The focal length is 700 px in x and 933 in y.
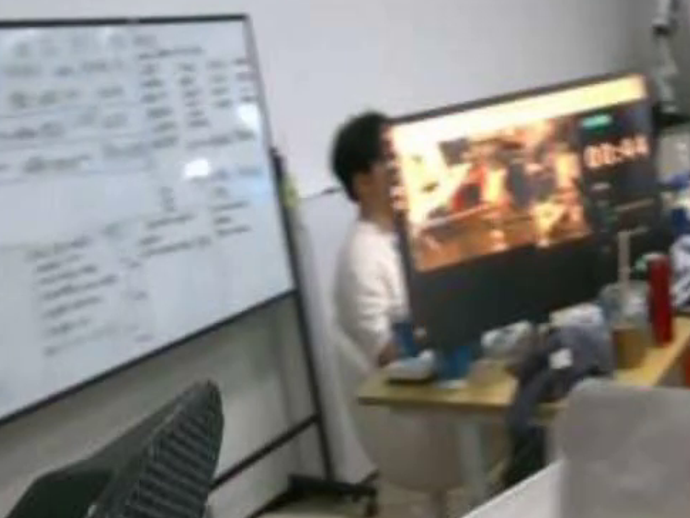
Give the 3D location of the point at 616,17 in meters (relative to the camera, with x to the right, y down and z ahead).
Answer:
(2.264, -1.508, 5.610)

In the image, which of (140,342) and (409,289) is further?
(140,342)

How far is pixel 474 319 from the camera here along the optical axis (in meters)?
1.471

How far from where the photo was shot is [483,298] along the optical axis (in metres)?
1.478

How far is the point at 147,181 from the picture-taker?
2.682 meters

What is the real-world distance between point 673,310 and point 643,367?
0.244 metres

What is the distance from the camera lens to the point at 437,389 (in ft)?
5.115

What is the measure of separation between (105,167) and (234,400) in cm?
96.7

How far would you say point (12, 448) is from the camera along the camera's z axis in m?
2.436

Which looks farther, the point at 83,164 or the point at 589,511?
the point at 83,164

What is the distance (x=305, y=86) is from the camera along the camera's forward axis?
3324 mm

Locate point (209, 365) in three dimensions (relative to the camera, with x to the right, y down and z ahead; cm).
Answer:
(-56.0, 34.4, 305.2)

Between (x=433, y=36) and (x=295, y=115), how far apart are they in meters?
1.109

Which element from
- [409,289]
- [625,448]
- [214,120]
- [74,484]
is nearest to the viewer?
[74,484]

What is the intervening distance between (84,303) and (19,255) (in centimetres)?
23.4

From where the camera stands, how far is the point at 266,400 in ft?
10.858

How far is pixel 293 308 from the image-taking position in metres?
3.423

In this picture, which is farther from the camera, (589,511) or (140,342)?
(140,342)

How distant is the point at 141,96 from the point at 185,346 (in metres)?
0.776

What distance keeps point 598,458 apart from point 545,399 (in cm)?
100.1

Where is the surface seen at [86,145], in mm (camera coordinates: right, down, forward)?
(-862, -282, 2526)

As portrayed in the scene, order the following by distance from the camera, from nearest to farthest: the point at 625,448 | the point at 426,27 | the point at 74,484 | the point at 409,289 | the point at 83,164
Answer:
the point at 74,484 → the point at 625,448 → the point at 409,289 → the point at 83,164 → the point at 426,27

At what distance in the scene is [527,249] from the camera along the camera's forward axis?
4.921 feet
